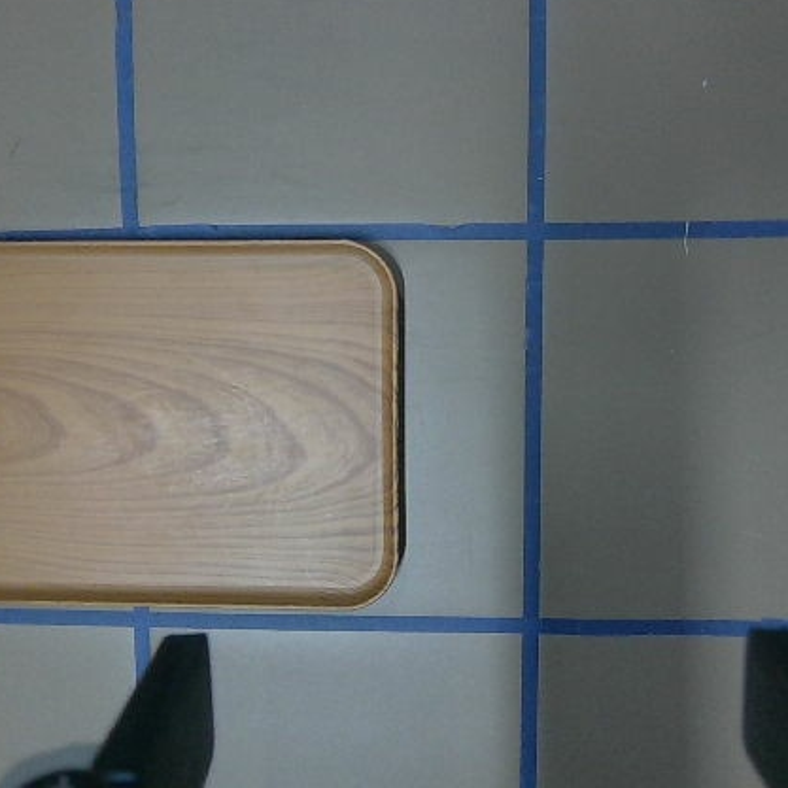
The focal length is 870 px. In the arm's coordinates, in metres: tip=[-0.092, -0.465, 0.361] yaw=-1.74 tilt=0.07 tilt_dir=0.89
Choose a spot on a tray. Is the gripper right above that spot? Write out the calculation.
Tray: pixel (137, 424)
Going straight down, the gripper lands at: (460, 388)
Gap right in the image ≈ -0.198 m
Gap up in the image ≈ -0.023 m
Image right, in the arm's axes = (cos(yaw), sin(yaw)) = (cos(-1.74), sin(-1.74)) = (-0.168, -0.986)
Image up, in the arm's axes = (-sin(yaw), cos(yaw)) = (0.986, -0.168)
Move = gap right * image right + gap up * image up = -0.198 * (-0.168, -0.986) + (-0.023) * (0.986, -0.168) = (0.011, 0.199) m
New position = tip + move = (-0.092, -0.465) + (0.011, 0.199) = (-0.081, -0.266) m
Distance to move = sqrt(0.011^2 + 0.199^2) = 0.199 m
Lined up (within 0.02 m)? 0.199 >= 0.02, so no
